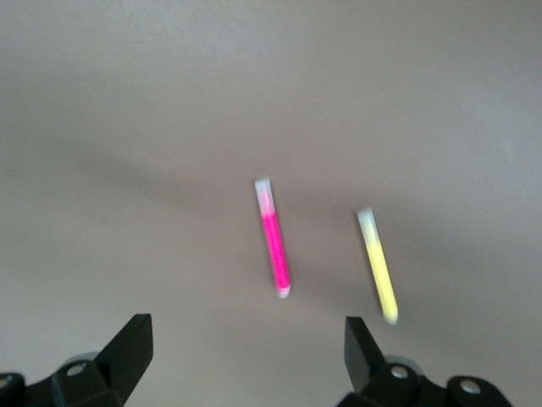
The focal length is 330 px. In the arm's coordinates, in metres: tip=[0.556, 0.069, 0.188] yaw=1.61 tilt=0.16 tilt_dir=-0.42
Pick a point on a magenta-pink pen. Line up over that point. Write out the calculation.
Magenta-pink pen: pixel (269, 220)
Spot straight below the gripper: (273, 215)
Offset right in the image ~ -0.004 m
Offset up in the image ~ -0.006 m
Image right, in the arm's axes = (cos(yaw), sin(yaw)) = (cos(1.61), sin(1.61)) = (-0.039, 0.999)
Image up, in the arm's axes = (-sin(yaw), cos(yaw)) = (-0.999, -0.039)
Move = offset right * image right + offset up * image up = -0.004 * (-0.039, 0.999) + (-0.006) * (-0.999, -0.039) = (0.006, -0.004) m
Target = tip + move = (0.556, 0.069) + (0.006, -0.004) = (0.562, 0.065) m
Distance to move = sqrt(0.006**2 + (-0.004)**2) = 0.007 m
Lined up before moving (within 0.02 m)? 0.007 < 0.02, so yes
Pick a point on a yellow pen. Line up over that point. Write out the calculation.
Yellow pen: pixel (366, 216)
Spot straight below the gripper: (273, 215)
Offset right in the image ~ 0.096 m
Offset up in the image ~ -0.001 m
Image right, in the arm's axes = (cos(yaw), sin(yaw)) = (cos(1.61), sin(1.61)) = (-0.039, 0.999)
Image up, in the arm's axes = (-sin(yaw), cos(yaw)) = (-0.999, -0.039)
Move = offset right * image right + offset up * image up = 0.096 * (-0.039, 0.999) + (-0.001) * (-0.999, -0.039) = (-0.003, 0.096) m
Target = tip + move = (0.556, 0.069) + (-0.003, 0.096) = (0.553, 0.165) m
Distance to move = sqrt((-0.003)**2 + 0.096**2) = 0.096 m
Lined up before moving (within 0.02 m)? 0.096 >= 0.02, so no
